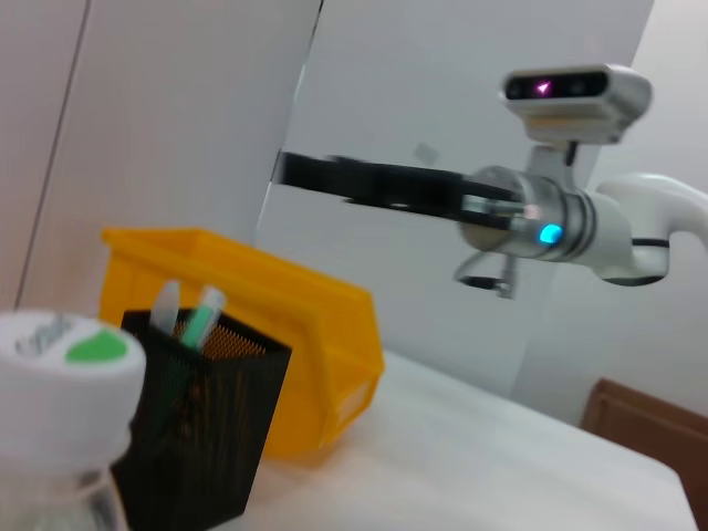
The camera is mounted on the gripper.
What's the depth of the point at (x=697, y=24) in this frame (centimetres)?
236.0cm

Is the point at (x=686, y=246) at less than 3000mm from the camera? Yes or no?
yes

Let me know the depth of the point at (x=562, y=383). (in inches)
106.4in

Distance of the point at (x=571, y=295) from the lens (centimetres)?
266.5cm

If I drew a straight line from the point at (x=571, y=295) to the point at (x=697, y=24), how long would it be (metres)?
1.058m

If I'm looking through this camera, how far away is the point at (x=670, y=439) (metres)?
2.444m

